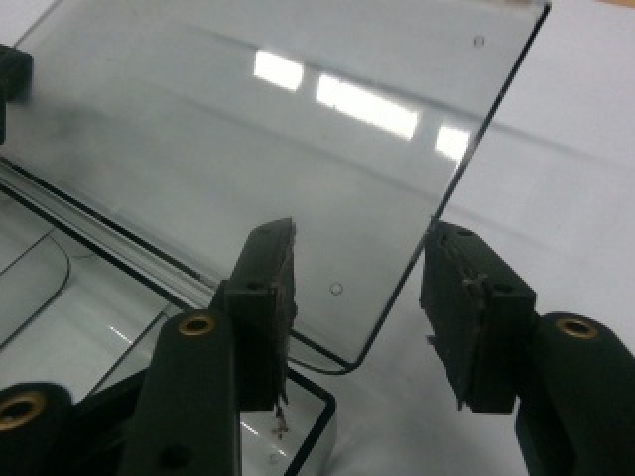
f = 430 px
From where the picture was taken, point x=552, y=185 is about 7.1 inches away.
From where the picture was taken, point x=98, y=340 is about 6.1 inches away.
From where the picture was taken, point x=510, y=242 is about 6.6 inches away.
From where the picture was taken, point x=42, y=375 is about 5.8 inches away.
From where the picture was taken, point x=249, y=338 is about 2.7 inches away.
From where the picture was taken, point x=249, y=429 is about 5.2 inches away.
